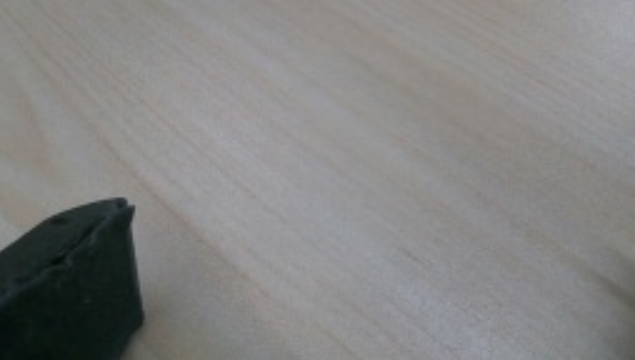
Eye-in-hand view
Seen from the camera, the spot at (316, 331) lies at a depth of 9.6 cm.
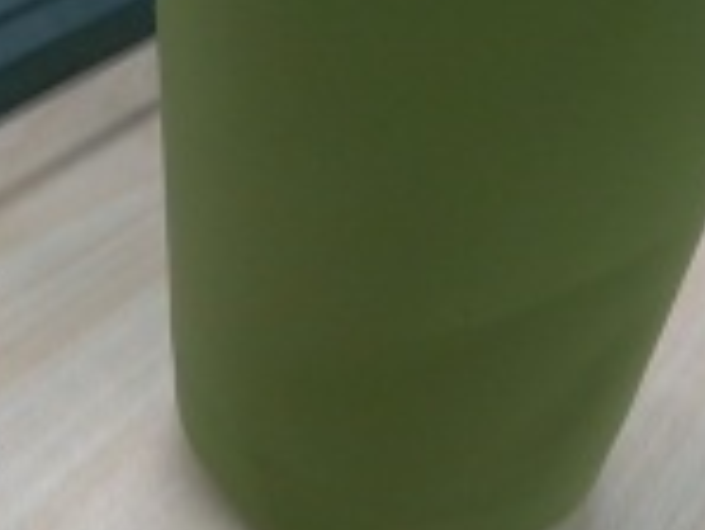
Seen from the camera, the spot at (300, 7) lies at a depth of 9.4 cm.
